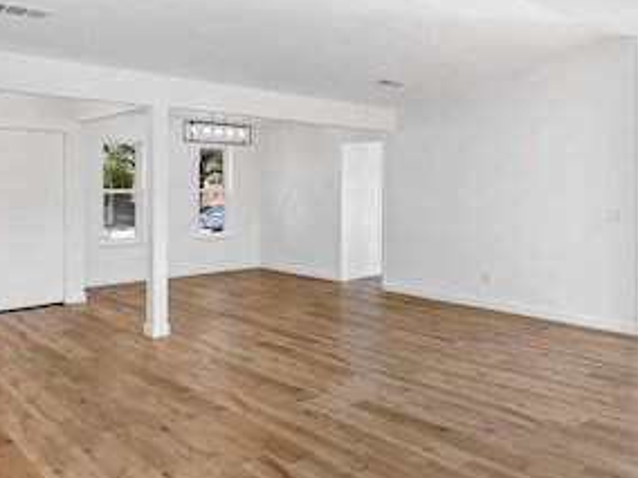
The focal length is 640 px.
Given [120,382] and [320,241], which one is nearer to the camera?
[120,382]

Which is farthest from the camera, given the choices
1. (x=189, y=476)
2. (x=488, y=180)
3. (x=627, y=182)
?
(x=488, y=180)

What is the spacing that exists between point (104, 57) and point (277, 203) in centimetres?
516

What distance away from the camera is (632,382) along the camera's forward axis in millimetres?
4499

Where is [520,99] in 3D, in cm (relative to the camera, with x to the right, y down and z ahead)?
(218, -151, 668)

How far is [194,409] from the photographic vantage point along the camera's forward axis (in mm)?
4195

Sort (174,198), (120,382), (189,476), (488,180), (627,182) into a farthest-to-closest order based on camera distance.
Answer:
1. (174,198)
2. (488,180)
3. (627,182)
4. (120,382)
5. (189,476)

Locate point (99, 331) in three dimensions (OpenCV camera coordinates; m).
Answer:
(-2.05, 0.84, 6.39)

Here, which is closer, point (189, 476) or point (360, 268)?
point (189, 476)

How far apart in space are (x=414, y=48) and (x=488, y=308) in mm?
3091

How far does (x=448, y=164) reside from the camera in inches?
299

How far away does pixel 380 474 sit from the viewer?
321 centimetres

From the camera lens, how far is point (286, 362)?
5.20m

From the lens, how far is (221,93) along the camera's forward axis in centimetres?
657

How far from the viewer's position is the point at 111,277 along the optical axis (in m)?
9.03

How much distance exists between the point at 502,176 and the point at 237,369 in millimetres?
3659

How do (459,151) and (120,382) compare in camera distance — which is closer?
(120,382)

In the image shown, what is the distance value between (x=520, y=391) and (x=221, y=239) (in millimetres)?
6512

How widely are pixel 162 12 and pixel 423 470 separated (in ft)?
11.0

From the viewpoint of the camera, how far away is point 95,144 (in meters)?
8.59

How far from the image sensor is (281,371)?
496cm

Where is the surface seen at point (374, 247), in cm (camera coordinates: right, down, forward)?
(88, 11, 994)

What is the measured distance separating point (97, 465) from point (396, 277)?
5.45 meters
